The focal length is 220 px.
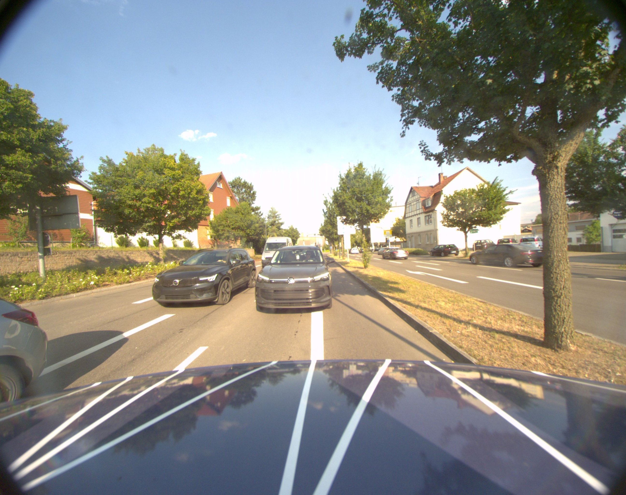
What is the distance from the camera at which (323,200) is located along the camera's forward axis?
24386 millimetres

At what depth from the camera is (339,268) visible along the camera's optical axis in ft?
55.3

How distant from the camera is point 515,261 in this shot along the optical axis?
12567 mm

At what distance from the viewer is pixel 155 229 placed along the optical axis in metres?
15.0

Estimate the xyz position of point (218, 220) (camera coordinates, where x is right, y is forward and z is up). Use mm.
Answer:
(-10515, 24062, 3244)

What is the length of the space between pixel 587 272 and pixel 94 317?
65.2ft

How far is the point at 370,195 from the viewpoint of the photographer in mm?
11774

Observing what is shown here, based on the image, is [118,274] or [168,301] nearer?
[168,301]

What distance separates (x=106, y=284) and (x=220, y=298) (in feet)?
26.1

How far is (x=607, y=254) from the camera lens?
1767cm

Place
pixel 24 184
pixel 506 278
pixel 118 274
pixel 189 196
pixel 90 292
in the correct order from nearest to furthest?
1. pixel 24 184
2. pixel 90 292
3. pixel 506 278
4. pixel 118 274
5. pixel 189 196

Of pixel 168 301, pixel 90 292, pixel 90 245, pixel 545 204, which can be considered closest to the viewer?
pixel 545 204

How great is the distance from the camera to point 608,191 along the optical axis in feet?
35.1

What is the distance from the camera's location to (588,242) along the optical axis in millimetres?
32892

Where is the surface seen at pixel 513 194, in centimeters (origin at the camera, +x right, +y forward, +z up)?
(1767, 1949, 490)

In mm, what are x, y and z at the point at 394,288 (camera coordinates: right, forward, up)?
(2899, 7907, -1372)

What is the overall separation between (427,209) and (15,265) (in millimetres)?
43298

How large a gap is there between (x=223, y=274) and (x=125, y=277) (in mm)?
8495

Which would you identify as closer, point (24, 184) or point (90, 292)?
point (24, 184)

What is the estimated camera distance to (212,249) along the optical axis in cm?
3094

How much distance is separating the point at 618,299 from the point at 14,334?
39.1ft

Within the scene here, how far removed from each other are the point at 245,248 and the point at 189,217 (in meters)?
28.9

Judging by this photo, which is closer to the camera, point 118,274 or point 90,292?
point 90,292
